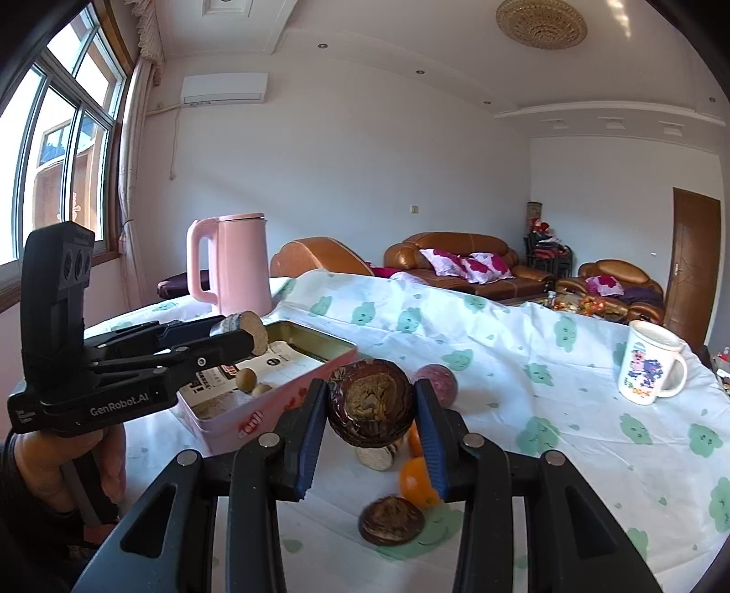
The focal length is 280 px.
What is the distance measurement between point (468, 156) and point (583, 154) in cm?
206.2

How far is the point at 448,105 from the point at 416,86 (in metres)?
0.525

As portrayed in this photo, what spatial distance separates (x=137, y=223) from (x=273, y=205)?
4.232 feet

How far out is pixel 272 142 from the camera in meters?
2.102

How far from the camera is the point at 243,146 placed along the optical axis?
1.990 meters

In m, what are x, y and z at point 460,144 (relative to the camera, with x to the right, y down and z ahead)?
(1.191, -2.210, 3.035)

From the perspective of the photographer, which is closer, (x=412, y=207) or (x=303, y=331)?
(x=303, y=331)

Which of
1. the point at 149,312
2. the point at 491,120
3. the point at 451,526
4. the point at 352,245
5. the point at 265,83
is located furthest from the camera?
the point at 491,120

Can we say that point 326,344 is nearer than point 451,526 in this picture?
No

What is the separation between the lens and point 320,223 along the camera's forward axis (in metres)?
2.560

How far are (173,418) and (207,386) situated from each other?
0.066m

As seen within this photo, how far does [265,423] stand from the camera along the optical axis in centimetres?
22.3

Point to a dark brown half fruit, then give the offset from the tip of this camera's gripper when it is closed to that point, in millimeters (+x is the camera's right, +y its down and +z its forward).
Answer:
(371, 404), offset (0, -3, -28)

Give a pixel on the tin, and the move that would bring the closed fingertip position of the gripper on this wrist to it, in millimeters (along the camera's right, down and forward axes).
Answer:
(292, 392), offset (-72, 37, 117)

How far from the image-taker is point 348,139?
2425mm

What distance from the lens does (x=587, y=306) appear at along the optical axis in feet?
5.428

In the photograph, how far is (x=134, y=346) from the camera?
14.9 cm

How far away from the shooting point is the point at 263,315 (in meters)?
0.562

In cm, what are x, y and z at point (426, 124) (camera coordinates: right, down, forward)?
(69.6, -227.2, 275.2)
